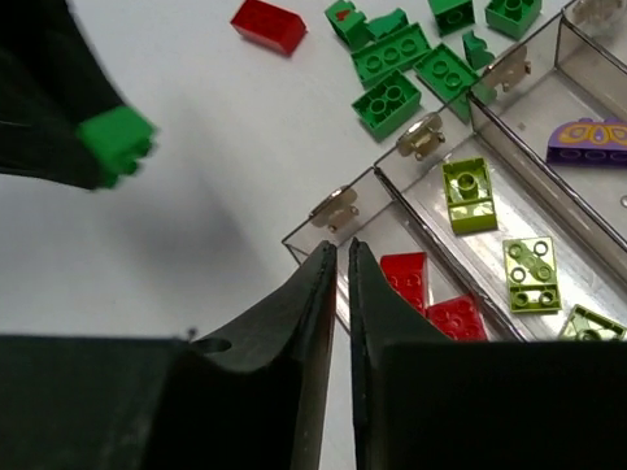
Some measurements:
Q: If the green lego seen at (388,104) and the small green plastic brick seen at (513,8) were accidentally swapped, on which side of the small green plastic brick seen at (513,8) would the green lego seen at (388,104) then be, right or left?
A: Right
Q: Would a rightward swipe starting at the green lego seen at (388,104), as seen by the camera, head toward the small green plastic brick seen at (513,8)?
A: Yes
